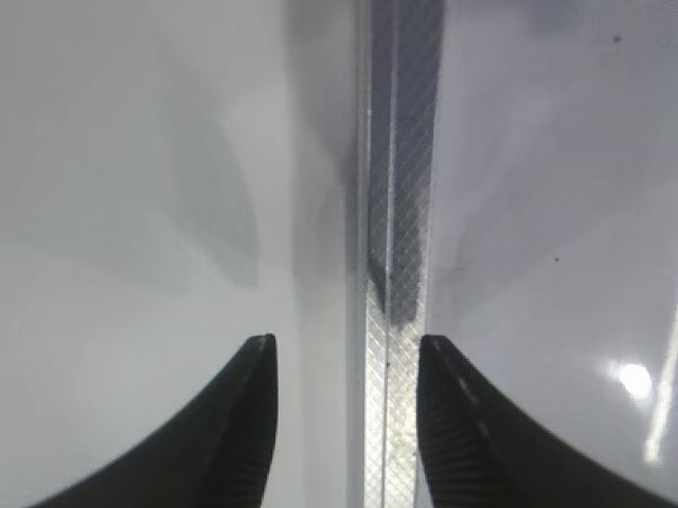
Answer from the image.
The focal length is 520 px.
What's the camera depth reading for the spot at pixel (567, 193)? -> Judging by eye, the spot at pixel (567, 193) is 0.134 m from the camera.
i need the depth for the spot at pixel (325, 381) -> From the viewpoint of this photo, the spot at pixel (325, 381) is 0.155 m away.
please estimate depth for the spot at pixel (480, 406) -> In camera coordinates, the spot at pixel (480, 406) has a depth of 0.086 m.
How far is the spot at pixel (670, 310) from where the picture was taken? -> From the viewpoint of this photo, the spot at pixel (670, 310) is 0.152 m away.
